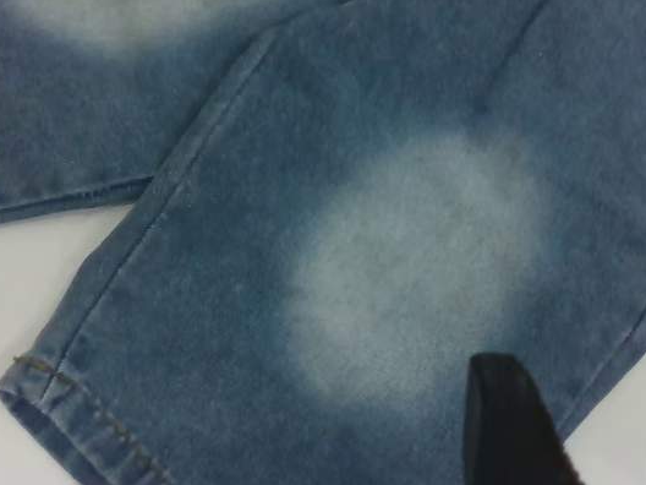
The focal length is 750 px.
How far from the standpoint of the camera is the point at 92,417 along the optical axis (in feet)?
1.040

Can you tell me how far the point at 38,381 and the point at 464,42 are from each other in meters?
0.266

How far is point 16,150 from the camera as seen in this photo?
342 millimetres

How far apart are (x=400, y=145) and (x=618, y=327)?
0.141 m

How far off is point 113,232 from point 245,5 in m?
0.135

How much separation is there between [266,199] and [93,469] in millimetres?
139

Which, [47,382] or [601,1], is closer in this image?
[47,382]

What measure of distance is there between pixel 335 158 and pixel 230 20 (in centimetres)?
8.9

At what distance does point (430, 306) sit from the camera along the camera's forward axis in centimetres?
35.8

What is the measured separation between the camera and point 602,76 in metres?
0.410

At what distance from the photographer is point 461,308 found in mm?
361

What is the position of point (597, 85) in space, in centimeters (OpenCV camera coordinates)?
(14.9, -8.5, 40.8)

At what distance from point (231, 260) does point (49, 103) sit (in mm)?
112

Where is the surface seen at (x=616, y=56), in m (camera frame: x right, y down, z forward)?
(0.161, -0.102, 0.415)

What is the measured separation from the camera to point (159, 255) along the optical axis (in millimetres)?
337

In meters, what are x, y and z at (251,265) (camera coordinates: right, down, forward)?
(-0.033, 0.010, 0.346)

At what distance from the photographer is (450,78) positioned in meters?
0.389

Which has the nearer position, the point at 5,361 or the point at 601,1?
the point at 5,361

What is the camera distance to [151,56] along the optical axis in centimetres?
36.5

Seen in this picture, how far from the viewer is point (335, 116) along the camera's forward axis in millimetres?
371
